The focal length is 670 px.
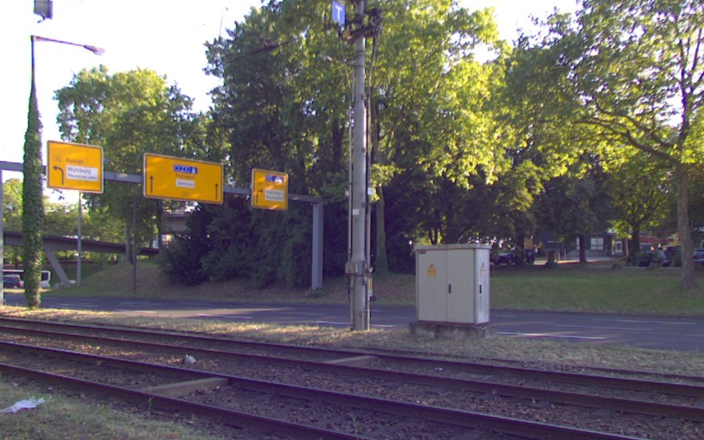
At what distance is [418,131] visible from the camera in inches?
1550

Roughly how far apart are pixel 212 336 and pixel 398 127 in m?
28.4

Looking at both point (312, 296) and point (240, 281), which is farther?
point (240, 281)

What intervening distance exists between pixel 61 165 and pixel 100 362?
1966 cm

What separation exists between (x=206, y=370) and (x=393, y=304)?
23796 mm

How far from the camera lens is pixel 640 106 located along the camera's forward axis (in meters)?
30.0

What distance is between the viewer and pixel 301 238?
4255cm

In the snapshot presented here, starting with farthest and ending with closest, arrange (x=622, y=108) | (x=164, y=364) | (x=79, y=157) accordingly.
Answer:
(x=79, y=157)
(x=622, y=108)
(x=164, y=364)

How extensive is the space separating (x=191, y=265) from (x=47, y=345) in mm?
35928

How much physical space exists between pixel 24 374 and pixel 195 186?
2418cm

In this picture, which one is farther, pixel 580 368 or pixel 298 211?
pixel 298 211

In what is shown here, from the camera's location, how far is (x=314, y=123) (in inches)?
1507

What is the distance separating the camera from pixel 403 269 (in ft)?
140

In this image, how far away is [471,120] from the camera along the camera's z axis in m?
34.2

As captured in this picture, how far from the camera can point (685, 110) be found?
2694cm

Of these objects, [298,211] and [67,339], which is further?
[298,211]

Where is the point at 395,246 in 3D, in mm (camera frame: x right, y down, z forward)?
(2773, 1671, 42796)

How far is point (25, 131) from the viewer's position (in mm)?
24230

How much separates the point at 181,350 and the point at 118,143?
45.2 m

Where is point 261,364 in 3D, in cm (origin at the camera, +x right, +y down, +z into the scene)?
(-153, 235, 1109)

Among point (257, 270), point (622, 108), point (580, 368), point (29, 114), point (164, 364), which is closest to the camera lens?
point (580, 368)

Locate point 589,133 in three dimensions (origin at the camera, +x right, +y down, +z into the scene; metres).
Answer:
(11.13, -3.94, 32.44)

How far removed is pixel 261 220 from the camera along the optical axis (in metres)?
47.3
